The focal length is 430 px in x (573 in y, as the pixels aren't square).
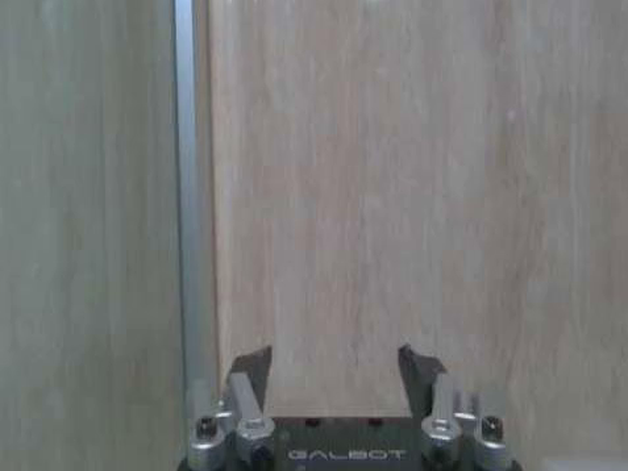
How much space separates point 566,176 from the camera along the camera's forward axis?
1.586 feet

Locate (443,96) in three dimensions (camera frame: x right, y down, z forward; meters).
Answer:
(0.154, -0.124, 0.506)

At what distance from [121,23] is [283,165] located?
0.808ft

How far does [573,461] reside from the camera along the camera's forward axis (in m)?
0.45

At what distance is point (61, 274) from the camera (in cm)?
58.5

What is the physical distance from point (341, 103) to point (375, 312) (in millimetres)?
199

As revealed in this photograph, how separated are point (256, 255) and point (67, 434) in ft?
1.04

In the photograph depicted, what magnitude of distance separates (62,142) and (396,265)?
46.1 centimetres

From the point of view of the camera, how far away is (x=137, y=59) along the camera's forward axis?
535 millimetres

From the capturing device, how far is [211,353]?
21.94 inches

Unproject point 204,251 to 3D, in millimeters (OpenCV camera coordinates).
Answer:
(-139, 16, 547)

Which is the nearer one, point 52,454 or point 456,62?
point 456,62

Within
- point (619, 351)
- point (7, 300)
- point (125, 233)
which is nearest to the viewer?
point (619, 351)

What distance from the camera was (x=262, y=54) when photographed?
0.55 m

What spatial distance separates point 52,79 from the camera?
1.910 feet

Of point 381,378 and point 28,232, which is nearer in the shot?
point 381,378

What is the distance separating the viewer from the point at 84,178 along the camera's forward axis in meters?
0.57

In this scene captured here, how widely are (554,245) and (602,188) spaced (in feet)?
0.23

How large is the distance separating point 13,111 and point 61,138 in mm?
83

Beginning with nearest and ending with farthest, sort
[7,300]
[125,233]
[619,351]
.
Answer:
1. [619,351]
2. [125,233]
3. [7,300]

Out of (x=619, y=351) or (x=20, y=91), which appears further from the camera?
(x=20, y=91)

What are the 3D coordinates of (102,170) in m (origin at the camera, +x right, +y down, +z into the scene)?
(-0.276, -0.064, 0.559)

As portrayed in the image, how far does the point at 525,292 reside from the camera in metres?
0.49
